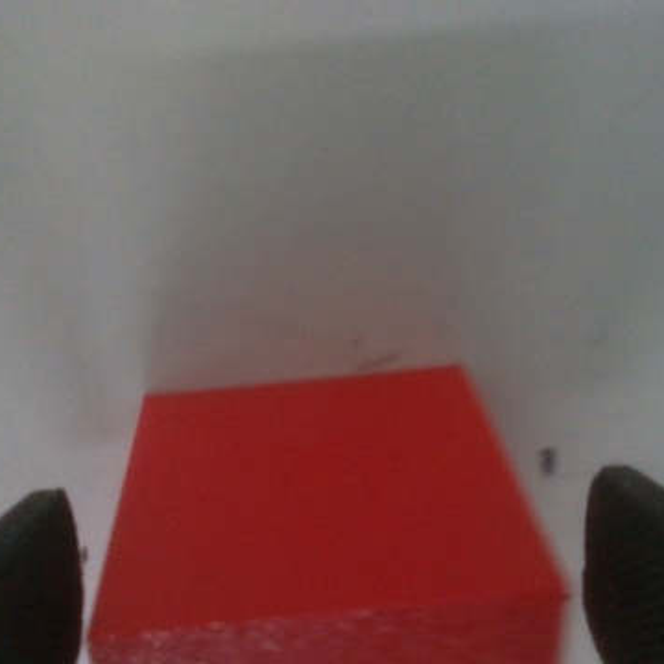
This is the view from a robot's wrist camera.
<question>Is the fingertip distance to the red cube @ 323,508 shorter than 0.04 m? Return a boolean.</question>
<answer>true</answer>
